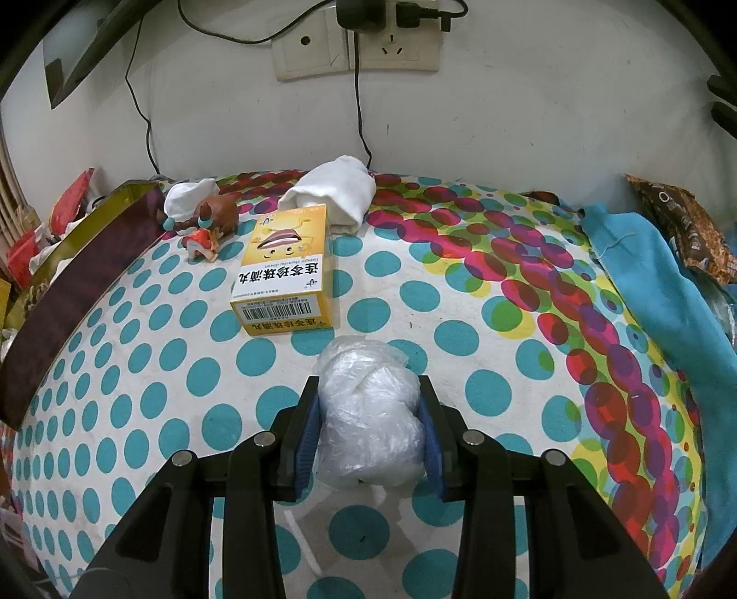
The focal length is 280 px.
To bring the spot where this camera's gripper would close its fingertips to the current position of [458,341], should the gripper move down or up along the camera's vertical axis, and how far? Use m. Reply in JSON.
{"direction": "up", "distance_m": 0.022}

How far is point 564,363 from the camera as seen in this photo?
0.413ft

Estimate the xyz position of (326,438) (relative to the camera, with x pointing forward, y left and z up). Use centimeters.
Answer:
(9.1, 1.4, -4.3)

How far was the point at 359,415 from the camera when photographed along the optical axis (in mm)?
92

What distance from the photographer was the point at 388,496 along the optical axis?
9.7 cm

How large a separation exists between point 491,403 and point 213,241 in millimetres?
223

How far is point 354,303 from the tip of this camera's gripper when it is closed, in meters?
0.055

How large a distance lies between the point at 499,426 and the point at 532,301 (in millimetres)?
85

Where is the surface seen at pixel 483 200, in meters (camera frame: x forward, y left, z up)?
(0.232, -0.107, 0.104)

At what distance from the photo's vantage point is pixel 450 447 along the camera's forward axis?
0.073m

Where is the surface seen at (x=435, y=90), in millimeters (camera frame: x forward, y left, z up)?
(196, -62, 206)

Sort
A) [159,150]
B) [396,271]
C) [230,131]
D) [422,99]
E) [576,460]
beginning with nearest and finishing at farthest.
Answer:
[576,460]
[396,271]
[422,99]
[230,131]
[159,150]

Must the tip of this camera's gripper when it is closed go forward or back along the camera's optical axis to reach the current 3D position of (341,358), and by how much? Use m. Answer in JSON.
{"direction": "back", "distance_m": 0.022}

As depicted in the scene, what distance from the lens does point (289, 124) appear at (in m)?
0.263

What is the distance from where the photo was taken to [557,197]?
23.1 centimetres

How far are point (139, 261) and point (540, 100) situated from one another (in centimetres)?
42.1

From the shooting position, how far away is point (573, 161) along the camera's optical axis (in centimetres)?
19.5

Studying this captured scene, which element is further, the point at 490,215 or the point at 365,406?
the point at 490,215

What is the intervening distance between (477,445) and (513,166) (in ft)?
0.880

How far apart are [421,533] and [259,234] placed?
0.599ft

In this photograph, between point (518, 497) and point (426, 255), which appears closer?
point (518, 497)

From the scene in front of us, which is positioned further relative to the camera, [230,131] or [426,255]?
[230,131]

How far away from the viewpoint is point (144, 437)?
11.2 centimetres

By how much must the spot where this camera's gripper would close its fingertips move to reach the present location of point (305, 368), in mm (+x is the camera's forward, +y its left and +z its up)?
(9, 33, 9)

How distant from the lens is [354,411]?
0.093 metres

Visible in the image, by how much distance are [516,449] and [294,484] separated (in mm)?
94

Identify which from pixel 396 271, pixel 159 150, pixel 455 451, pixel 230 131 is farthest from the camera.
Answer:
pixel 159 150
